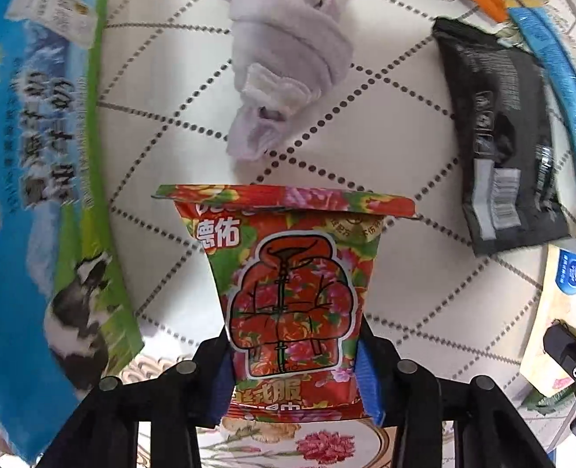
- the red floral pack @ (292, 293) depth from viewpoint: 3.5 inches.
